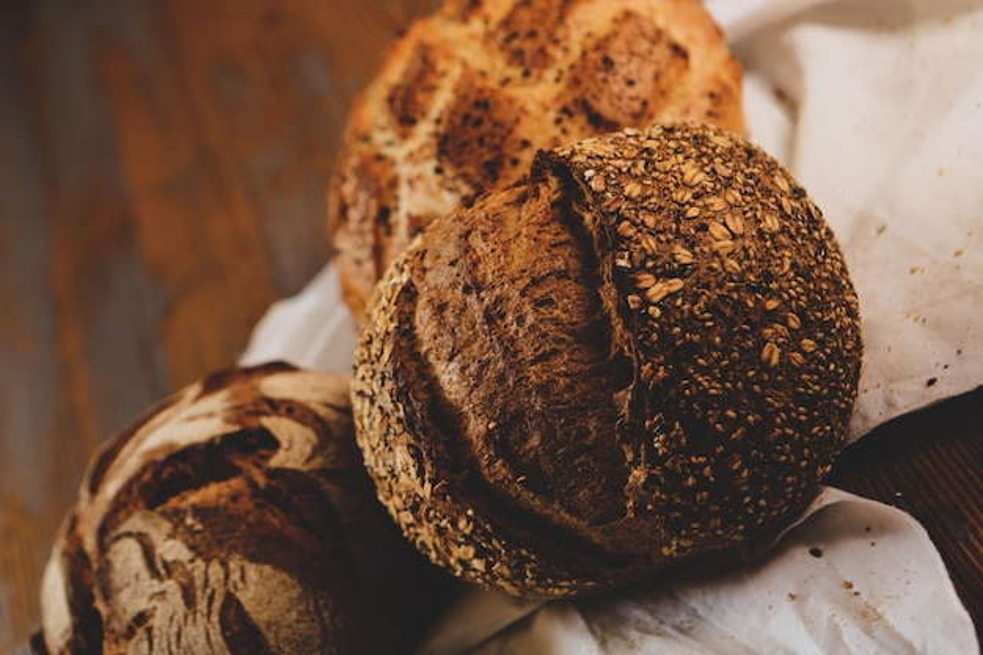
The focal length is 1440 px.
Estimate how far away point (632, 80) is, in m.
0.655
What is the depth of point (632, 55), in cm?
66.1
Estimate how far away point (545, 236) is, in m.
0.551
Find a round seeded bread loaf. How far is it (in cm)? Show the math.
Position in the image: (611, 365)
Endpoints: (380, 492), (833, 242)
Apparent size = √((833 - 380)² + (492 - 242)²) = 517 px
Physical size ≈ 19.5 cm
Distance from the camera = focal length × physical size / apparent size = 1440 × 19.5 / 517 = 54.3 cm
